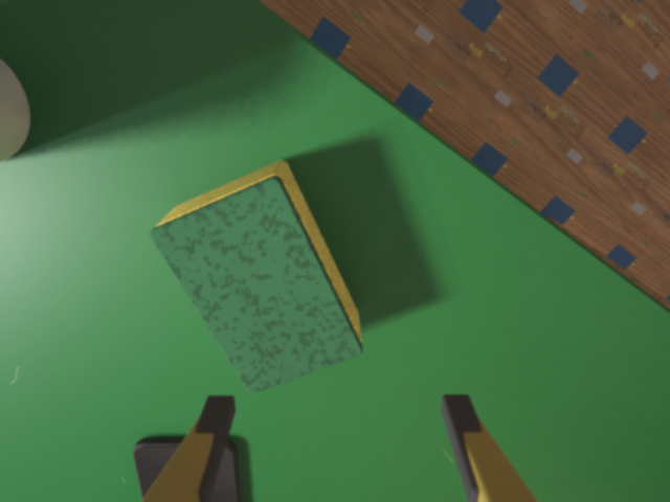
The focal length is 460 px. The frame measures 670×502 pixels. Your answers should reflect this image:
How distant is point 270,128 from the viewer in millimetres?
235

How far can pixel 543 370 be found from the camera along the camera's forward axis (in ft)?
0.98

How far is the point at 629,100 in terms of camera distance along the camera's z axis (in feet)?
2.72

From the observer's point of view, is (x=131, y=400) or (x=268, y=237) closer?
(x=268, y=237)

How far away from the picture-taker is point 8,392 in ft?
0.98

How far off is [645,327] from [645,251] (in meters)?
0.80

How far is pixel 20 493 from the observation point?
0.33 metres

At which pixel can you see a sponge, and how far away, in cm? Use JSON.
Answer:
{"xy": [262, 277], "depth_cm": 22.3}

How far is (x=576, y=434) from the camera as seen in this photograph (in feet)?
1.05

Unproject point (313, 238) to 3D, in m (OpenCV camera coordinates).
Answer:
(-0.011, -0.006, 0.228)

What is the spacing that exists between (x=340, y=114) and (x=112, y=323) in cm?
18.6

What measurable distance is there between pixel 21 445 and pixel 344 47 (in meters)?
0.72

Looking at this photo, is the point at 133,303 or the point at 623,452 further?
the point at 623,452

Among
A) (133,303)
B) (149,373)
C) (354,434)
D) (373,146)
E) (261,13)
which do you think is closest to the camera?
(261,13)

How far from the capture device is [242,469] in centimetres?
32.8

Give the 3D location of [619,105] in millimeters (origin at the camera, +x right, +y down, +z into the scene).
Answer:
(520, -267, 833)

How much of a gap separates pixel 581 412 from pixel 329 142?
0.25 m

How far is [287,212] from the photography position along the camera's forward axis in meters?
0.21
